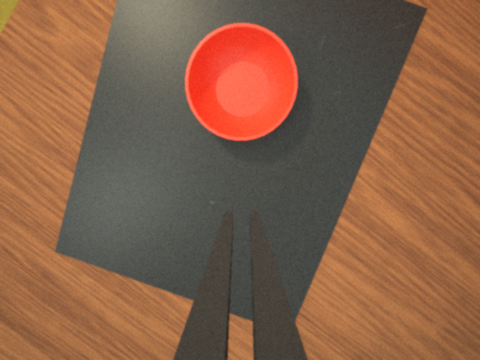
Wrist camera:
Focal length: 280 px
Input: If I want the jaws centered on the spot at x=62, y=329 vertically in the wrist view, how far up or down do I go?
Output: 30.6 centimeters down
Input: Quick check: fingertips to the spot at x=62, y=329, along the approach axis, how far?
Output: approx. 12.9 centimeters
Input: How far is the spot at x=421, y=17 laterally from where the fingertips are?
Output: 19.1 centimeters to the right
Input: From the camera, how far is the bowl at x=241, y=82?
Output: approx. 31.2 centimeters
